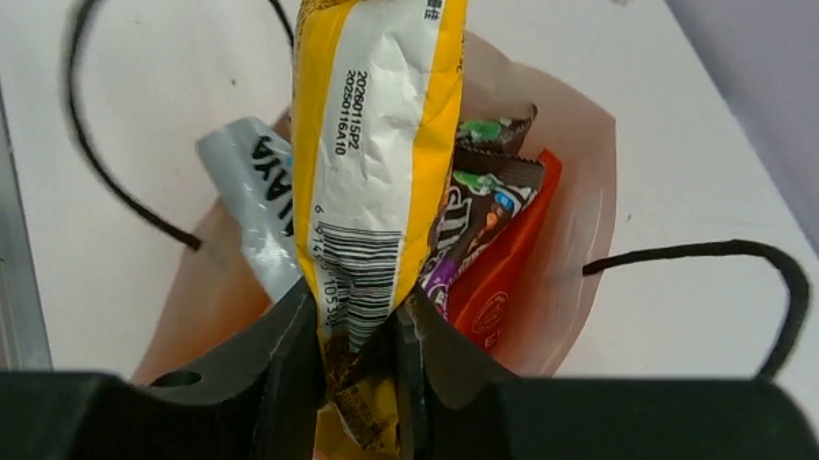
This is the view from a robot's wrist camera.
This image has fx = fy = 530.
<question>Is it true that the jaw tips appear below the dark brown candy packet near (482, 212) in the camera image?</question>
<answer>yes</answer>
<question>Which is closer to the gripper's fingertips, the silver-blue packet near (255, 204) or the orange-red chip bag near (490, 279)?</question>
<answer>silver-blue packet</answer>
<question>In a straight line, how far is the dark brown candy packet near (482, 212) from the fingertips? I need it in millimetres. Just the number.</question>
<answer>104</answer>
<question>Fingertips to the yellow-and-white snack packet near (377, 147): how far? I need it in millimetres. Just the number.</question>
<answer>57</answer>
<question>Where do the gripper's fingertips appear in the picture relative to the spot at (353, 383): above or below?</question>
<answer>above</answer>
